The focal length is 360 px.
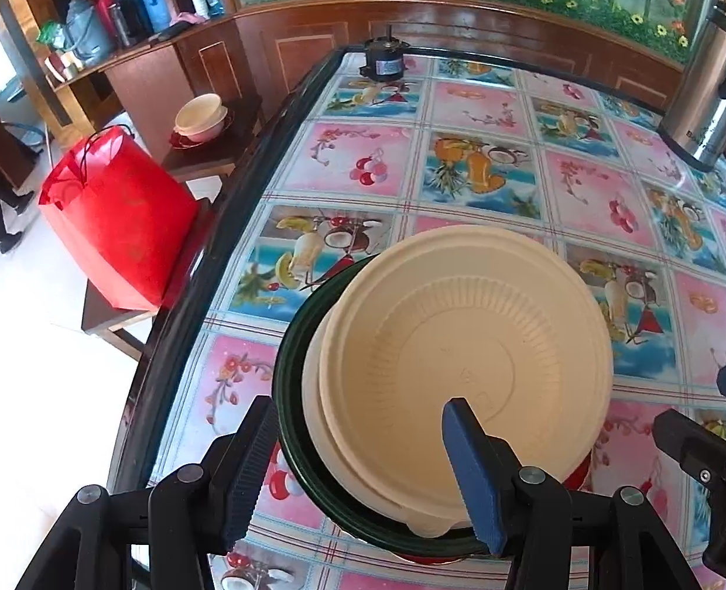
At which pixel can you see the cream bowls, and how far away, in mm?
[465,358], 198 mm

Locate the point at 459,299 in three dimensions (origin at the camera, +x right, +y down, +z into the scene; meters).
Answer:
(0.056, 0.002, 0.204)

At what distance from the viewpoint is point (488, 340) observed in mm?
199

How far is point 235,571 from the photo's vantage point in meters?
0.178

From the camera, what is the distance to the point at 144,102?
1154 millimetres

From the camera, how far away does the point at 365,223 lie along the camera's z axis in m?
0.327

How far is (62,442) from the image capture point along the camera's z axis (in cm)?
91.0

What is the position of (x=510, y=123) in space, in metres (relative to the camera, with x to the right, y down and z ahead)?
(0.192, -0.227, 0.406)

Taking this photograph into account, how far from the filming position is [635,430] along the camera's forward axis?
21.0cm

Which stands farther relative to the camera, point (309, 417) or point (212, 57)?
point (212, 57)

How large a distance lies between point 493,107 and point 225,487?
0.514 metres

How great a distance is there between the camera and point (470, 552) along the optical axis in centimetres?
12.6

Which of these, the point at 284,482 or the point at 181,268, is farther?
the point at 181,268

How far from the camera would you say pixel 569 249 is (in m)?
0.298

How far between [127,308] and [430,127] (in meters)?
0.632

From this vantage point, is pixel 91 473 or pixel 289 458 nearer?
pixel 289 458

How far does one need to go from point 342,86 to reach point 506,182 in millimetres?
292

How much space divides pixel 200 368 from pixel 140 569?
0.581ft
